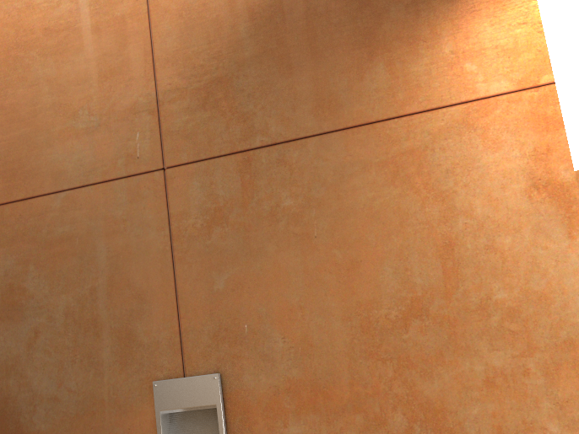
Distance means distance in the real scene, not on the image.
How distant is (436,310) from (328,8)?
3.26ft

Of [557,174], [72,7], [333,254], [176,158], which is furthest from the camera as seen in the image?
[72,7]

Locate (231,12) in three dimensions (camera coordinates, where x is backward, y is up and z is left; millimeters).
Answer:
(-2457, 674, 191)

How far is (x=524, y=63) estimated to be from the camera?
7.10 feet

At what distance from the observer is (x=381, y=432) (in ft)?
6.91

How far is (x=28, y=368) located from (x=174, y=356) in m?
0.54

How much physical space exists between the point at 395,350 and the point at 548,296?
0.44 m

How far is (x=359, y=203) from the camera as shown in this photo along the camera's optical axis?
87.8 inches

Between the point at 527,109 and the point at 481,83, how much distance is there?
0.15m

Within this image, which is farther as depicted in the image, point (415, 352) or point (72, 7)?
point (72, 7)

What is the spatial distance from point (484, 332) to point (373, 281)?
334 millimetres

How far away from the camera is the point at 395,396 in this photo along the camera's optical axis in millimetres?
2110

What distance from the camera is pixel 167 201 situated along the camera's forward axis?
2.41 metres

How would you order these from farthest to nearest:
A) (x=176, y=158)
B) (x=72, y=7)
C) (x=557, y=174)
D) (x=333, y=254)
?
1. (x=72, y=7)
2. (x=176, y=158)
3. (x=333, y=254)
4. (x=557, y=174)

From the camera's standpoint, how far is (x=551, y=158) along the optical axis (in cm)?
210

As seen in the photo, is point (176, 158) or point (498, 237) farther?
point (176, 158)

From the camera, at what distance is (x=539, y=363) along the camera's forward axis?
202 cm

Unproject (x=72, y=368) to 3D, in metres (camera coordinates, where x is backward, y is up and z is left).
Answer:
(-2.41, -0.50, 0.71)

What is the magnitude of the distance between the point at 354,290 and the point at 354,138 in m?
0.46

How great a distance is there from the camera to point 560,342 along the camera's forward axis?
2018 millimetres

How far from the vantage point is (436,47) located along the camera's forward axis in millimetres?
2244

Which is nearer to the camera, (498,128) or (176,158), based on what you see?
(498,128)

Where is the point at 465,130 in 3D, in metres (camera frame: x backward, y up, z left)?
(-2.18, 0.25, -0.50)
